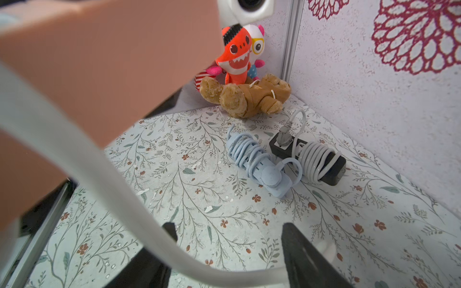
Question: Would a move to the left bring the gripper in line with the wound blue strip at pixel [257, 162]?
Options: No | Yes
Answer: No

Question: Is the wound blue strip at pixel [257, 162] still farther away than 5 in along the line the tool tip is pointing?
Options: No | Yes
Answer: Yes

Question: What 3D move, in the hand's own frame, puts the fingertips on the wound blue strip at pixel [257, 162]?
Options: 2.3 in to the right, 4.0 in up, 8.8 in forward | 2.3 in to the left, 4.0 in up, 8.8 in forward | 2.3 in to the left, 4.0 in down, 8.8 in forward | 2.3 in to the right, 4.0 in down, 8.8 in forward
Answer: 2.3 in to the right, 4.0 in down, 8.8 in forward

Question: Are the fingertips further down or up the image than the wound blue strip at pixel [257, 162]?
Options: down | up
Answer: down

